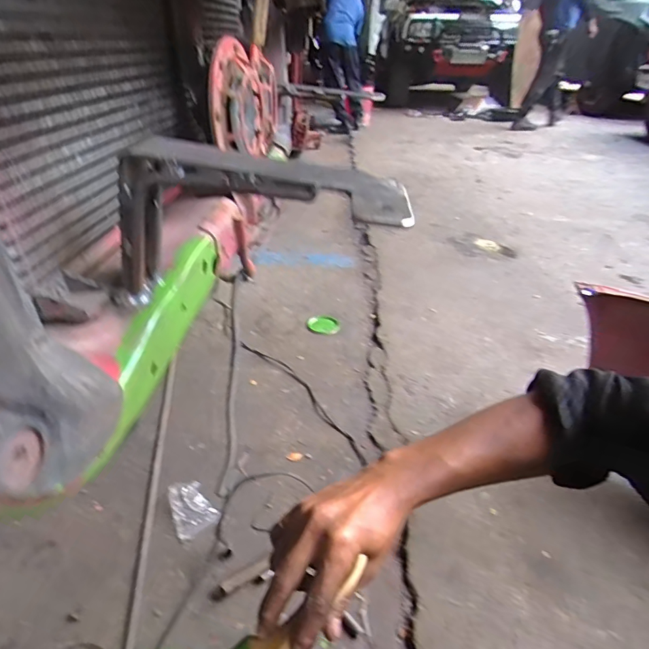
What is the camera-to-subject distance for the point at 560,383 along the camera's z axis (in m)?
0.382

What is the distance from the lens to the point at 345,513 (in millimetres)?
316

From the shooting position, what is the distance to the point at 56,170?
0.290 metres

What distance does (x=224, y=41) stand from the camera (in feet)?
1.265

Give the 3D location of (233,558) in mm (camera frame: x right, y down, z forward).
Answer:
(-155, 396, 756)

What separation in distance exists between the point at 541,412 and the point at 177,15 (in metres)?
0.503

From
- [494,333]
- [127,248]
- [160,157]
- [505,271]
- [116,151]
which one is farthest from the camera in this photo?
[505,271]

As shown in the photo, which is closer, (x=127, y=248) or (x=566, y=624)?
(x=127, y=248)

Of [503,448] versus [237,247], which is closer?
[503,448]

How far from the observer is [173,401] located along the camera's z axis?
1108 millimetres

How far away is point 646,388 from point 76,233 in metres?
0.445

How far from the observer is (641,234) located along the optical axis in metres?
2.102

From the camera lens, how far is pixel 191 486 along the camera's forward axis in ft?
2.757

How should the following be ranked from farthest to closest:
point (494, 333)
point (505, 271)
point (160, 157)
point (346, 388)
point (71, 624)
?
point (505, 271)
point (494, 333)
point (346, 388)
point (71, 624)
point (160, 157)

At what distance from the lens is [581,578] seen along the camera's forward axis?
0.736 metres

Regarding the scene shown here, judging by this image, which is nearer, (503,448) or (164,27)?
(503,448)

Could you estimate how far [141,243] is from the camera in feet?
1.020

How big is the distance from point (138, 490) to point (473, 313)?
1105 mm

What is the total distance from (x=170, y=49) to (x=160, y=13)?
0.098ft

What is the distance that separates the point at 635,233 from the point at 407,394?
5.602 feet

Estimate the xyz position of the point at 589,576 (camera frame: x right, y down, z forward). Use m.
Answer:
(0.437, 0.416, 0.738)

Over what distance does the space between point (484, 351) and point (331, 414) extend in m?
0.517

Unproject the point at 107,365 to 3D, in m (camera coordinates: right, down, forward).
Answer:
(-0.132, 0.025, 0.273)
